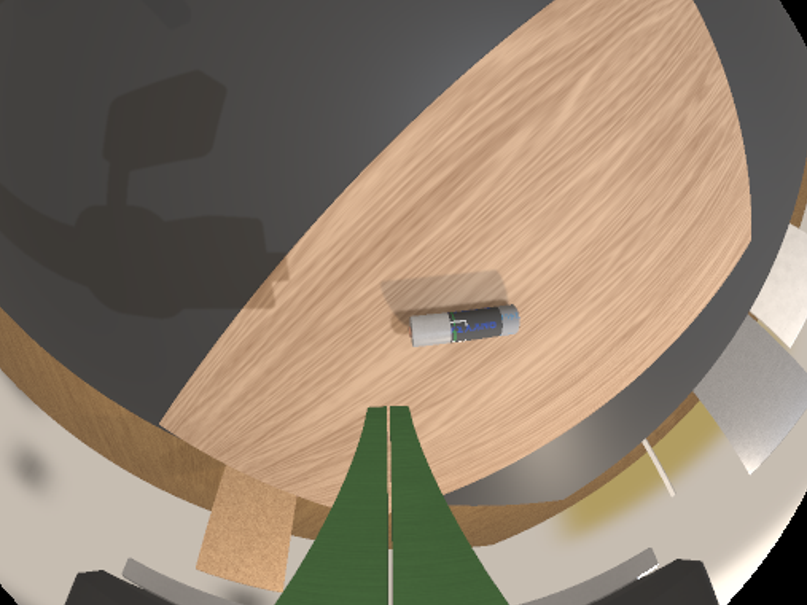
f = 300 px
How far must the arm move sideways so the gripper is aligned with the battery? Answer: 4.5 cm to the right or so.
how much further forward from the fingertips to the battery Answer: Estimated 7.6 cm.
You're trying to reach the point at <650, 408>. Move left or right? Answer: It's right for the point at <650, 408>.
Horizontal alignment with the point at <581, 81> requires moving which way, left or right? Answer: Right, I think.
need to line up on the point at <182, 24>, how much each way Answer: 10.9 cm to the left and 15.7 cm up, then it's aligned.
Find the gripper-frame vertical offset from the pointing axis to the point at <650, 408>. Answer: Move 20.4 cm down.
